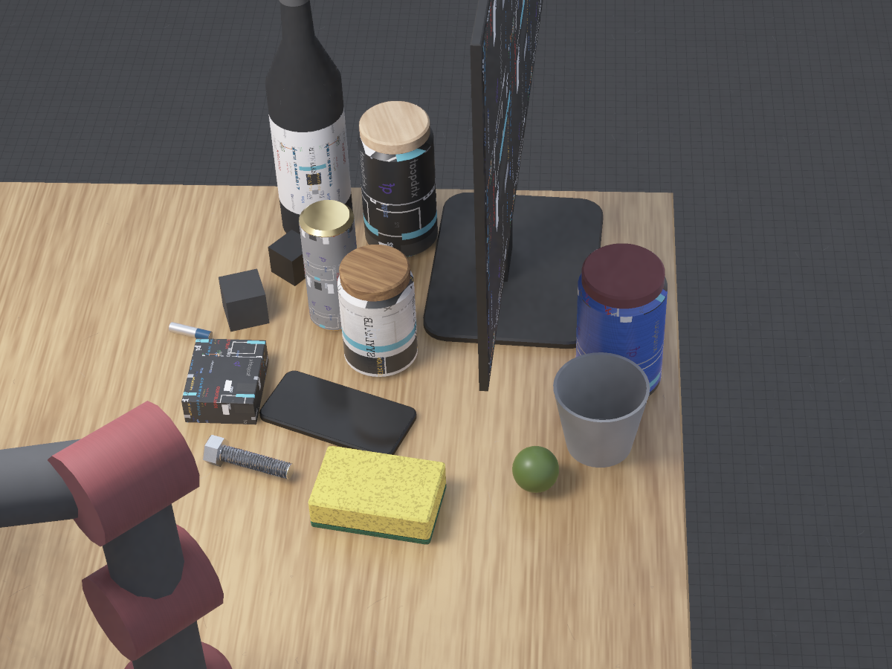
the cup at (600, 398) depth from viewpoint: 1.75 meters
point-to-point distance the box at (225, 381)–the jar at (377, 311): 0.16 meters
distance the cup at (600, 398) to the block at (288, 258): 0.36 meters
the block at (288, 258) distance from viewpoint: 1.89 meters
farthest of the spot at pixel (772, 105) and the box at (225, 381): The spot at pixel (772, 105)
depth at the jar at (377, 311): 1.74 meters
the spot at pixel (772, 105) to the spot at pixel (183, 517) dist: 1.79 meters
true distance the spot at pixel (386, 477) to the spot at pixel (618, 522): 0.21 meters
